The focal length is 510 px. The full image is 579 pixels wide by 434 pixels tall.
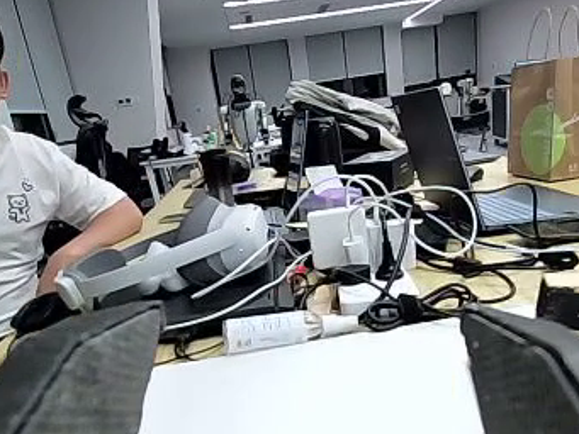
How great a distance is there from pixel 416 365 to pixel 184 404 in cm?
20.9

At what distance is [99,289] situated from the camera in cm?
66.4

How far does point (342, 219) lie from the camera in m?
0.675

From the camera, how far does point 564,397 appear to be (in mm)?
59

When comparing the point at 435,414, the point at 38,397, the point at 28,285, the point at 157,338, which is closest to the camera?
the point at 38,397

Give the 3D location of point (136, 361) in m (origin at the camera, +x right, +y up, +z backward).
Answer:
(-0.026, -0.025, -0.086)

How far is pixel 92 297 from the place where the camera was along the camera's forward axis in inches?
26.51

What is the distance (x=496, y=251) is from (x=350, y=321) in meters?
0.334

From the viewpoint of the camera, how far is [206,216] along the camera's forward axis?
692mm

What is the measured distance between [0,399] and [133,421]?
2.8 cm

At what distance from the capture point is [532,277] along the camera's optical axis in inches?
25.27

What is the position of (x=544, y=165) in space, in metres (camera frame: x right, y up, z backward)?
(0.625, 0.124, -1.273)

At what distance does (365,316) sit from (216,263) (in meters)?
0.225

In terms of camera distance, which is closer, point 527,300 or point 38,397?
point 38,397

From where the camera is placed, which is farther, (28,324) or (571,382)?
(28,324)

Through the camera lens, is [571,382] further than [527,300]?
No

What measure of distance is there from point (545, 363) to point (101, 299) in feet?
2.279

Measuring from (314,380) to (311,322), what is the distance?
0.297 ft

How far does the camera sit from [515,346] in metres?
0.072

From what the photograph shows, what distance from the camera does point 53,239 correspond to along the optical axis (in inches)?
50.50

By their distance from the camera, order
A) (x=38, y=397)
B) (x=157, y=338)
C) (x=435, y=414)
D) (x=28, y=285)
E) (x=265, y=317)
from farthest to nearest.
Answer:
(x=28, y=285)
(x=265, y=317)
(x=435, y=414)
(x=157, y=338)
(x=38, y=397)

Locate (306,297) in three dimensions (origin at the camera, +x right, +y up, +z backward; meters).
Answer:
(0.021, -0.102, -0.644)

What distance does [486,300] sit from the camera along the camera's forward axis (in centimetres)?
57.4
